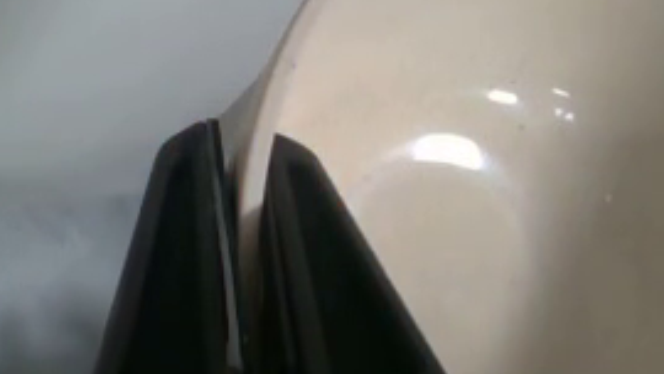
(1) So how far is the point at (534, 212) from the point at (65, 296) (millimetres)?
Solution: That's roughly 637 millimetres.
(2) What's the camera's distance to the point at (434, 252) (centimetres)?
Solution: Its depth is about 18.2 centimetres.
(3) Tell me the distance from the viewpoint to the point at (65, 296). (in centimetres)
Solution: The depth is 74.4 centimetres.
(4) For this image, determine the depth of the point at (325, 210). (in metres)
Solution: About 0.103 metres.
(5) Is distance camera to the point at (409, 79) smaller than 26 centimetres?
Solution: yes
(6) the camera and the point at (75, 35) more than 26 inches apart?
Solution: no
